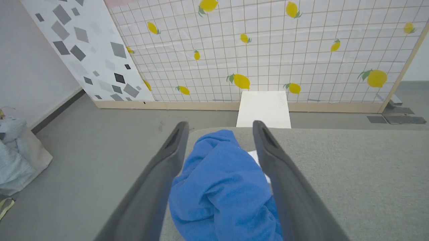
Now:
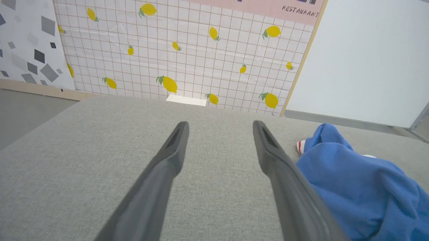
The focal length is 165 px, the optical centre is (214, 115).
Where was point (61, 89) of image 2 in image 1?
[144, 102]
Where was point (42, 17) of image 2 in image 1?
[111, 43]
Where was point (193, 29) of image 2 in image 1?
[264, 12]
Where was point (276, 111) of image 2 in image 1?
[382, 91]
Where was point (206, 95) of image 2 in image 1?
[285, 85]
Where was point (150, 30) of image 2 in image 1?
[214, 28]
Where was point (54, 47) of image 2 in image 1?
[129, 68]
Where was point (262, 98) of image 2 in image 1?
[364, 77]
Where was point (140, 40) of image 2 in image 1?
[205, 42]
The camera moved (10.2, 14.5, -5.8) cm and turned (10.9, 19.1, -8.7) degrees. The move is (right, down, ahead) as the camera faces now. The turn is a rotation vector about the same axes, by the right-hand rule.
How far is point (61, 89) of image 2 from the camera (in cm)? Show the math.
Same point in image 1: (144, 102)
Lens distortion: too large to triangulate
Depth by eye ≈ 86.0 cm
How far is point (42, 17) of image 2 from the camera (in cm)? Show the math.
Same point in image 1: (111, 43)
Lens distortion: too large to triangulate
Depth by eye ≈ 67.5 cm
